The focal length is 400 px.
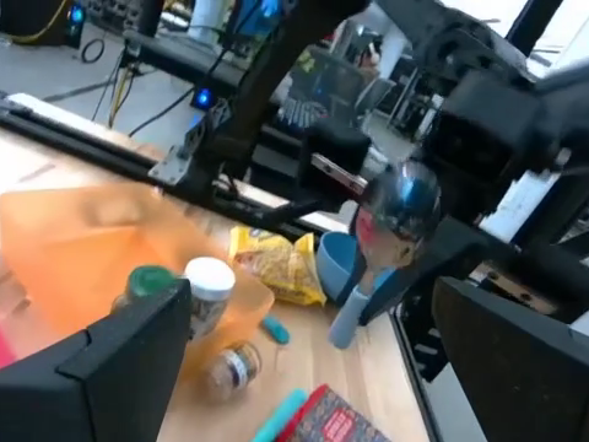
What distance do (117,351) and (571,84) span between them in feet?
1.012

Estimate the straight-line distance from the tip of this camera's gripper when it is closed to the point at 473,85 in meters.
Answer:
0.171

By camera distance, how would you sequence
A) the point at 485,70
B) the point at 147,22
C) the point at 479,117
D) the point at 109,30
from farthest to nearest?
the point at 109,30
the point at 147,22
the point at 485,70
the point at 479,117

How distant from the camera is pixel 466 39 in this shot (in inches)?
11.77

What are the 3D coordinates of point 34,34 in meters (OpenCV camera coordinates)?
(-2.628, -1.883, 3.891)

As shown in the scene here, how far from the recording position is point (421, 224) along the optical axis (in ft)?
0.533

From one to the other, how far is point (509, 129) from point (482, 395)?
0.160 meters

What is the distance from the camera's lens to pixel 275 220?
711mm

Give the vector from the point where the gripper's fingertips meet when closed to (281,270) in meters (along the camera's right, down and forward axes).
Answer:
(-0.023, 0.047, 0.425)

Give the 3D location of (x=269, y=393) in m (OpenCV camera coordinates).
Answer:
(-0.026, 0.176, 0.403)

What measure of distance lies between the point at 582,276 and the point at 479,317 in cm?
16.8

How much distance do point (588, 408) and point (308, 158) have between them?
0.228 m

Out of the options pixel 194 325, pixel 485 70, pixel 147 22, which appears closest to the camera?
pixel 485 70

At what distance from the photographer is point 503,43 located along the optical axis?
1.026 feet

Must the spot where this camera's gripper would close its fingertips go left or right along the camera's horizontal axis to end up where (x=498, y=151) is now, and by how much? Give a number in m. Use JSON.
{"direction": "right", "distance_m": 0.101}

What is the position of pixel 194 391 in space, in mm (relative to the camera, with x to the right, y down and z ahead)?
(-94, 159, 366)

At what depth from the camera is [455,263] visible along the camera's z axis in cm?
22.5

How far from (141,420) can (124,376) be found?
1.4 cm

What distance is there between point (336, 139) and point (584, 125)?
0.479ft

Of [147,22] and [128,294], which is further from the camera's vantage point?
[147,22]

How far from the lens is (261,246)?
0.559 metres

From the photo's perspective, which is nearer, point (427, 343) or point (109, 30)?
point (427, 343)

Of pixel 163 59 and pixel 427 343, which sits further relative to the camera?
pixel 163 59

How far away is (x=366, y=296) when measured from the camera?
0.667 ft

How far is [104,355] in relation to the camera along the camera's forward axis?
0.207 ft

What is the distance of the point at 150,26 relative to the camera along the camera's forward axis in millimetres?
1065

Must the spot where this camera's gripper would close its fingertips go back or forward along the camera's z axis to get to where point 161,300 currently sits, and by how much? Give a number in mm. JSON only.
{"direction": "back", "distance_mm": 22}
